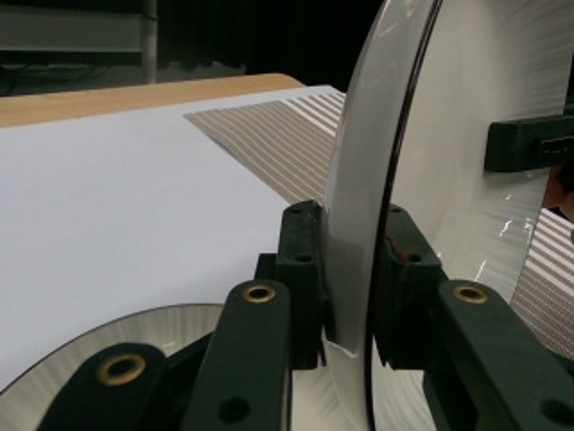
Is there a plate in this image?
yes
Is point column 228, row 324 nearer to the camera than point column 183, row 198, or the other way round?
I'd say point column 228, row 324.
